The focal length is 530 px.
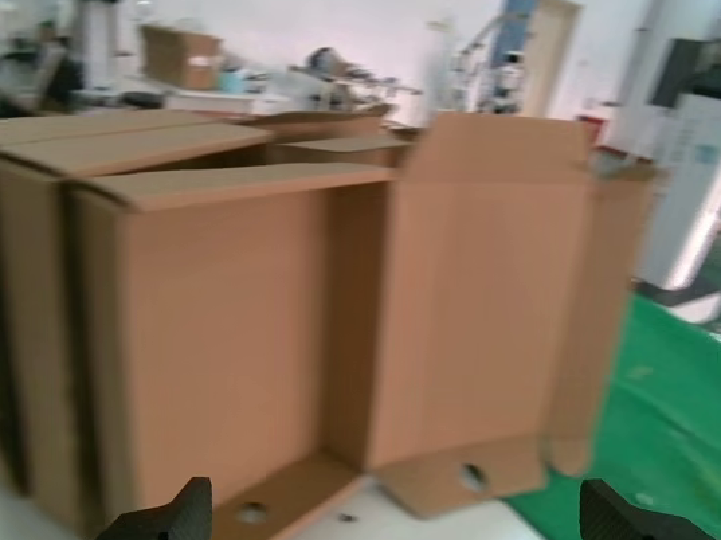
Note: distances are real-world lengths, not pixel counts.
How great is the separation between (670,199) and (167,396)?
2.526m

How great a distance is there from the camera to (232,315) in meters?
0.317

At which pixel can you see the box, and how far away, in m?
(211,348), 0.310 m

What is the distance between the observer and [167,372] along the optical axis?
0.940ft

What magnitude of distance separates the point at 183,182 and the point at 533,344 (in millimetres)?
328

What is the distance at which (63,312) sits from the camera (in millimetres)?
259

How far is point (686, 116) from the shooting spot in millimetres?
2219

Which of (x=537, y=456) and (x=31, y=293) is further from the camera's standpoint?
(x=537, y=456)

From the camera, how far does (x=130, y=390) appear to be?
263 mm

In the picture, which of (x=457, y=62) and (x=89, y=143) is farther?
(x=457, y=62)

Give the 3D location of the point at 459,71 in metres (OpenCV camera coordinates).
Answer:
(1.069, -2.135, 5.665)

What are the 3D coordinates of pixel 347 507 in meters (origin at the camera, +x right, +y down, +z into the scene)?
(-0.010, 0.180, 0.398)

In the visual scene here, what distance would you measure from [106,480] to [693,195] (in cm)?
253.1

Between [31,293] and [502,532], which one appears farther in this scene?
[502,532]

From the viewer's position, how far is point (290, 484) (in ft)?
1.278

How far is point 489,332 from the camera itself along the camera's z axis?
0.429 metres

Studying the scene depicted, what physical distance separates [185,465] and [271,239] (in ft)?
0.487

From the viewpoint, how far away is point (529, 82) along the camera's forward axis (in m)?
6.196
